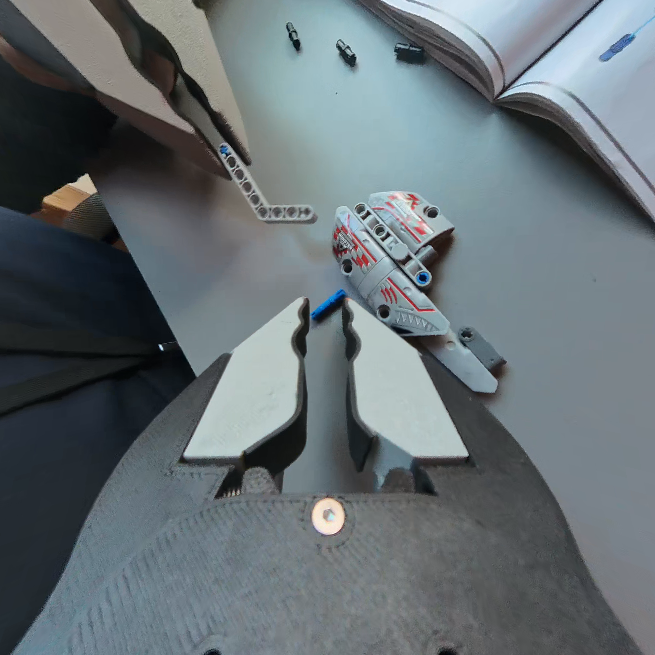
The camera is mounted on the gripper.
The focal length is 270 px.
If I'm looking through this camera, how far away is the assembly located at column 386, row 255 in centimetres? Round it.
13 centimeters.

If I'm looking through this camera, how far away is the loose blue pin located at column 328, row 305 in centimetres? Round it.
15 centimeters.

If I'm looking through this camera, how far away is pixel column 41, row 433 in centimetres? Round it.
16 centimeters.

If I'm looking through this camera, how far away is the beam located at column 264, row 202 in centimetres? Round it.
14 centimeters.

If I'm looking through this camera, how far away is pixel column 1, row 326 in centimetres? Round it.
17 centimeters.

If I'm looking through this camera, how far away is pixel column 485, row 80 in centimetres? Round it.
13 centimeters.

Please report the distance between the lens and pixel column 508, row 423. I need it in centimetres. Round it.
12 centimeters.

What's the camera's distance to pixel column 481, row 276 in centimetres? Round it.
13 centimeters.

